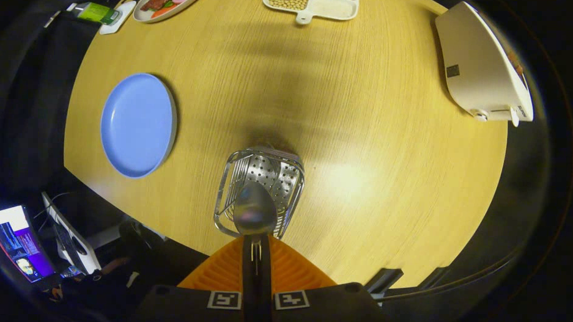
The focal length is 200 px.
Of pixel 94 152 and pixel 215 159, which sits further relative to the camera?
pixel 94 152

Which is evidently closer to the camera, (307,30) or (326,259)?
(307,30)

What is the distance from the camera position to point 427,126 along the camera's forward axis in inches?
9.50

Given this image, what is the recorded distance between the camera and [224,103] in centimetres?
27.2

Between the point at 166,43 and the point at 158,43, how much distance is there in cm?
2.3

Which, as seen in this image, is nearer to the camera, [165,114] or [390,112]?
[390,112]

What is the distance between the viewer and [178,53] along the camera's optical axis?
267 mm

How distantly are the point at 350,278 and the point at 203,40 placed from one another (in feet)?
1.791

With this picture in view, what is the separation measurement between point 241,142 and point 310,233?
187 millimetres

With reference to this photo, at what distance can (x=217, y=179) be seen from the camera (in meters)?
0.291

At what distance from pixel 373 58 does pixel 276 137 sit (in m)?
0.201

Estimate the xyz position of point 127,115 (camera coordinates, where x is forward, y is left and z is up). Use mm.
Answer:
(287, 301, 103)

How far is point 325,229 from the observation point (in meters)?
0.282

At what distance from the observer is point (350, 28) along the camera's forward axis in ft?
0.761

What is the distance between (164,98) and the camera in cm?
27.0

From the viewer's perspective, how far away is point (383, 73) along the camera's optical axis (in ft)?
0.783

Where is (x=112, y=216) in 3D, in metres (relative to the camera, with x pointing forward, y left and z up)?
(1.005, 1.261, -0.485)

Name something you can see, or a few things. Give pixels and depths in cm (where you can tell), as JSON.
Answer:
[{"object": "lit screen", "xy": [18, 241]}, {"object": "green bottle", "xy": [96, 11]}, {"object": "metal spoon", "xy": [254, 213]}, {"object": "round blue plate", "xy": [138, 124], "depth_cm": 28.8}, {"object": "wooden table", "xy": [350, 116], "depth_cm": 25.5}, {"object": "wire cutlery holder", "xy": [284, 174]}]
